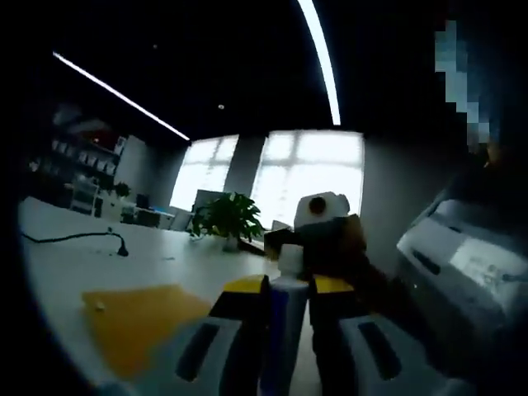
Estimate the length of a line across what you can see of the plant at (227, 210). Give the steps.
Physical size ≈ 26.2 cm
Edge pixels: (225, 237), (229, 194)
Size in the image = √((229 − 225)² + (237 − 194)²) = 43 px
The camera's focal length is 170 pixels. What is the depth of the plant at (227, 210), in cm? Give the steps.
Distance = focal length × physical size / size in the image = 170 × 26.2 / 43 = 103.6 cm
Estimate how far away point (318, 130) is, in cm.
304.1
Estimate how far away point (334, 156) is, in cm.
286.2
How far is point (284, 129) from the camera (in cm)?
327.9
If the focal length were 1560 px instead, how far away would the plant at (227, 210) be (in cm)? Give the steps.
Distance = focal length × physical size / size in the image = 1560 × 26.2 / 43 = 950.5 cm
